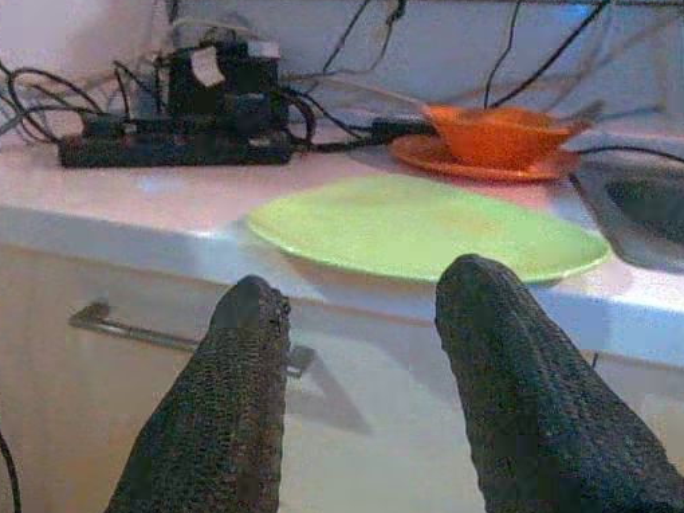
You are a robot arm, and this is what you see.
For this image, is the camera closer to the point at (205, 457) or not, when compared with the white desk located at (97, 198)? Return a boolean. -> true
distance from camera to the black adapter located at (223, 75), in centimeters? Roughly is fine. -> 79 cm
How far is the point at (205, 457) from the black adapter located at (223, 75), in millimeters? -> 795 mm
